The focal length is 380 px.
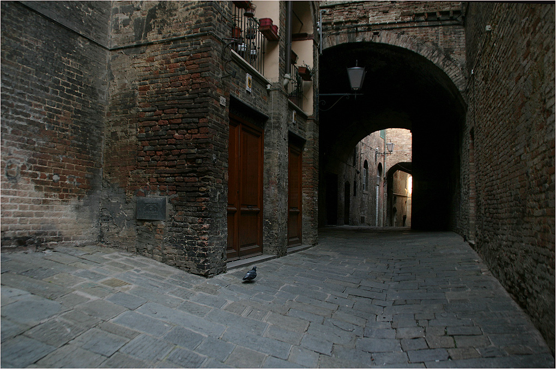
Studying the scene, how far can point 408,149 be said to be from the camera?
2789cm

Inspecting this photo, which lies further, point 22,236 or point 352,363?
point 22,236

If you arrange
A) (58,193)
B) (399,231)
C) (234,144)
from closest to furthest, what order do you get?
(58,193), (234,144), (399,231)

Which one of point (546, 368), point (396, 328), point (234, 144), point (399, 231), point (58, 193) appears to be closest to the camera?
point (546, 368)

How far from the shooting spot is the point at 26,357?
2.80 meters

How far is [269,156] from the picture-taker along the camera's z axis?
24.5 feet

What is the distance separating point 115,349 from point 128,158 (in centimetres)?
325

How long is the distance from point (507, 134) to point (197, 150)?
13.8 feet

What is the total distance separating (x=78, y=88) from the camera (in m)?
5.46

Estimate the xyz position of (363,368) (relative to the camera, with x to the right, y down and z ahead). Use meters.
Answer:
(0.75, 1.62, 3.34)

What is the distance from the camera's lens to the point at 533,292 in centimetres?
385

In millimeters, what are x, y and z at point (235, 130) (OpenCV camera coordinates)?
(-732, -924, 6504)

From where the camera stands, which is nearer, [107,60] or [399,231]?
[107,60]

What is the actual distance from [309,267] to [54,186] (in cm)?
419

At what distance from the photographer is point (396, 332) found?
4035 millimetres

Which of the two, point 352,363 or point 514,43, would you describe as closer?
point 352,363

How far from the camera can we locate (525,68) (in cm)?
421

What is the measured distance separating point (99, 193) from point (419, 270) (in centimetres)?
540

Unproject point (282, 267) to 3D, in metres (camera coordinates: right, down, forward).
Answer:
(0.07, 1.43, 6.53)

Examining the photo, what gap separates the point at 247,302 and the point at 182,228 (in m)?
1.44

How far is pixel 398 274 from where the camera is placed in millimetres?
6488

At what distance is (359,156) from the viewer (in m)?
22.6

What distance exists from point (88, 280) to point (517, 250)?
493 cm
